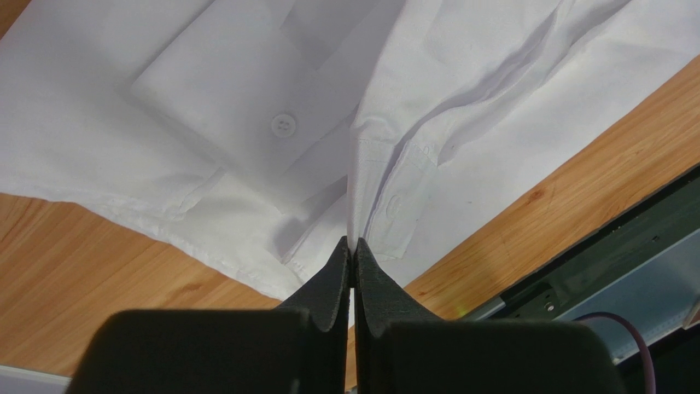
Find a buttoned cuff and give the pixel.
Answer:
[394,189]

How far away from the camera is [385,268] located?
26.2 centimetres

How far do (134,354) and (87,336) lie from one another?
10.32 inches

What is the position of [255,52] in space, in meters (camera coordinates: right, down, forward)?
(-0.044, -0.066, 0.157)

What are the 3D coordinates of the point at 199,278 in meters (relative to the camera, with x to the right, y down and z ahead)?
(-0.101, 0.051, 0.230)

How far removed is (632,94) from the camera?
0.744 ft

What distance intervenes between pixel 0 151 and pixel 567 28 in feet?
0.879

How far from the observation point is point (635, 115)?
271mm

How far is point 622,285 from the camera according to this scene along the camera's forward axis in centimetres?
47.2

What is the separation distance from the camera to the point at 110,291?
21.3 cm

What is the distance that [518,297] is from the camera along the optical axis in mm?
399

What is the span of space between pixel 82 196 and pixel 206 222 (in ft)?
0.194

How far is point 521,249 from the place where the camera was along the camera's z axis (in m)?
0.340

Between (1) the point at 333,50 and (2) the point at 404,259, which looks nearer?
(1) the point at 333,50

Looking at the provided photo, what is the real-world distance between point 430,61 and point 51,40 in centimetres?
15.8

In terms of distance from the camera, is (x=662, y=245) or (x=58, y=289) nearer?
(x=58, y=289)

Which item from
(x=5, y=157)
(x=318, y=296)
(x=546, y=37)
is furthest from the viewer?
(x=546, y=37)

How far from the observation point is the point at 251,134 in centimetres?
17.6
